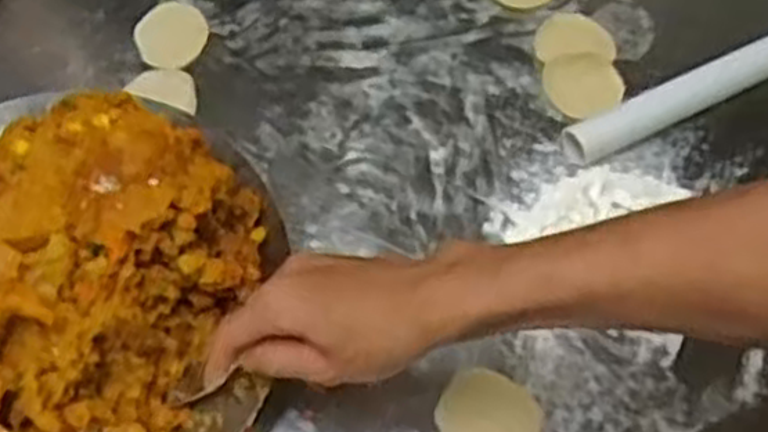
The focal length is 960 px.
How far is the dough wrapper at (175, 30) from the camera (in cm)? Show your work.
Edge pixels: (132, 35), (209, 35)
Real size ≈ 6.7 cm
Size in pixels = 209 - 132 = 77 px
Depth = focal length × real size / size in pixels = 960 × 6.7 / 77 = 83.5 cm
